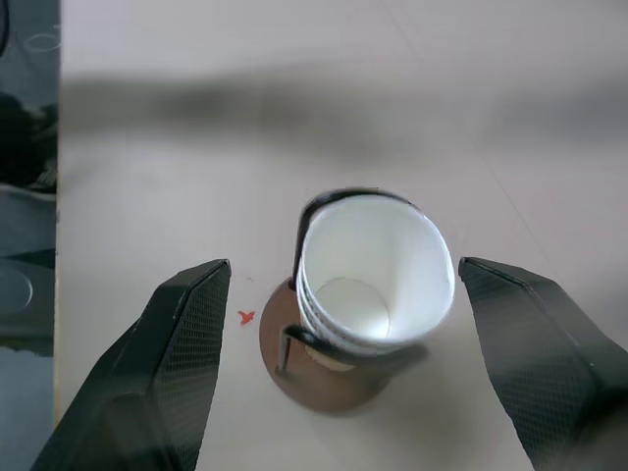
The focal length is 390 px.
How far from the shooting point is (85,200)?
0.312 meters

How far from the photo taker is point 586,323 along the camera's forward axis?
67mm

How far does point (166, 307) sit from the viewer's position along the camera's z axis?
0.072m

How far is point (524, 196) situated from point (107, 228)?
1.170 feet

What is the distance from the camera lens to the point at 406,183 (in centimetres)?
34.5

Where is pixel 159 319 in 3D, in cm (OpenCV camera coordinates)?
(-2.7, 1.5, 6.9)

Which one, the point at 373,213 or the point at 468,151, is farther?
the point at 468,151

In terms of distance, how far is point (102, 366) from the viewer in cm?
6.2

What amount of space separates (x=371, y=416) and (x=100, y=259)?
0.734 feet

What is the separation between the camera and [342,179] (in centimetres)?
34.2

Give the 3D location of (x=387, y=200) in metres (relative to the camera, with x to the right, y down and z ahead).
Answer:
(0.036, -0.016, 0.182)

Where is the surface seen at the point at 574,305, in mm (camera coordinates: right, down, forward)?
(49, 13, 71)

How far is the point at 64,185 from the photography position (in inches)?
12.47

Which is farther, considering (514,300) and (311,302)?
(311,302)

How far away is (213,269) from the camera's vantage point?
9.2 centimetres

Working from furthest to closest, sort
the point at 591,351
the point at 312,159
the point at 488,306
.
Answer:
the point at 312,159 → the point at 488,306 → the point at 591,351

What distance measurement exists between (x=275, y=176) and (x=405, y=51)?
236 mm

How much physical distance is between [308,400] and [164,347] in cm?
20.7

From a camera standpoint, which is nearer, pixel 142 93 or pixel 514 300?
pixel 514 300

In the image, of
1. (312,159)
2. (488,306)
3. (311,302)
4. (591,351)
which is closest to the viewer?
(591,351)

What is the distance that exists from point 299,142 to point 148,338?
313 mm

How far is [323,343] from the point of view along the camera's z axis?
0.536 ft

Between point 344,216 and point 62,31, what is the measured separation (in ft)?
1.349
